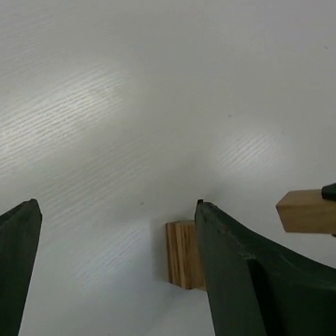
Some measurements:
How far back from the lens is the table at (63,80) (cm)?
Roughly 30.4 centimetres from the viewpoint.
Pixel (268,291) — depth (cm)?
It's 7.4 centimetres away.
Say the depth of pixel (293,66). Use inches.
Maybe 19.2 inches.
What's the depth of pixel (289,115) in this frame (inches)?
Its depth is about 18.9 inches.
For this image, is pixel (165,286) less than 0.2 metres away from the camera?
Nope.
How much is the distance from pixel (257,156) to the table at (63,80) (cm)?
approx 24.3 centimetres
